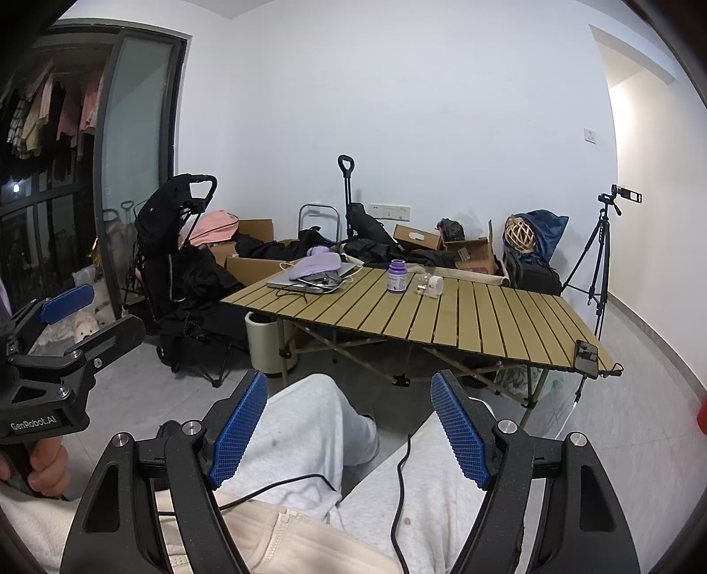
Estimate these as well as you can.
Please report the distance between the lens and the slatted folding table at (464, 322). (Unit: mm) Format: JSON

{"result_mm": 676}

The purple-lidded bottle at (397, 276): more than 400 millimetres from the lens or not? Format: JSON

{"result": true}

Is the camera more than 500 millimetres away from the black stroller at (177, 247)? Format: JSON

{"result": true}

How far are the lilac pouch at (316, 267) and the black stroller at (177, 247) from each other, in mm? Format: JSON

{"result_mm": 688}

Tell me how far into the scene the silver laptop at (283, 283) sits, measured from the camera. (Unit: mm) Format: JSON

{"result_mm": 900}

Guess how far the point at (445, 126) is from the lens. (Unit: mm) Format: JSON

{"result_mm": 1176}

Find the distance between the lilac pouch at (316, 267) and the camera. (Unit: mm) Format: JSON

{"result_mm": 934}

If I'm looking through this camera, how far away is the point at (336, 284), in mm? Format: JSON

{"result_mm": 855}

